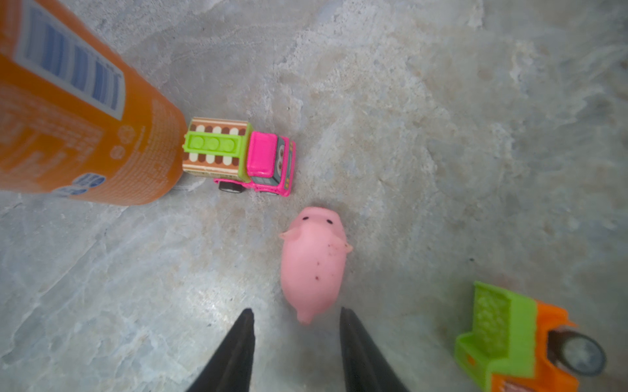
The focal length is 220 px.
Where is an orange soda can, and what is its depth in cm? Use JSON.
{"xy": [67, 118], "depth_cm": 6.9}
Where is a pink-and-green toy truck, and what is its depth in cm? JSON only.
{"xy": [237, 153], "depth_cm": 10.1}
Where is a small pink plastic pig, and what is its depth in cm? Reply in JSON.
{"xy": [313, 265], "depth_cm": 9.6}
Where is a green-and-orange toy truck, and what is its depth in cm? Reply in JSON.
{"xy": [509, 338], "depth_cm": 8.7}
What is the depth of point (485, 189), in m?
0.12
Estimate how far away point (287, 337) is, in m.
0.12
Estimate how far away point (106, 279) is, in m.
0.13
